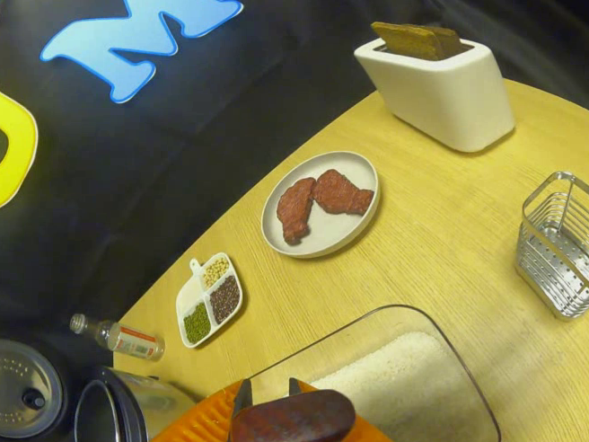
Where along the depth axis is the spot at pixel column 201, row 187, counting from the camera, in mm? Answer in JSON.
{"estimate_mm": 617}
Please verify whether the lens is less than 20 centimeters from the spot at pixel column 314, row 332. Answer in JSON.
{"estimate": false}
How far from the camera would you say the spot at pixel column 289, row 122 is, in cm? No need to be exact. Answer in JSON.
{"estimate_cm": 63}
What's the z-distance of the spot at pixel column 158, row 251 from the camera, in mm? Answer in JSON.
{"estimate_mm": 636}
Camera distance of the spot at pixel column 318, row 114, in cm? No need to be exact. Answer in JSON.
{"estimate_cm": 65}
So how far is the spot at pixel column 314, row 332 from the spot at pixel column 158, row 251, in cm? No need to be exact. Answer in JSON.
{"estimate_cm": 47}
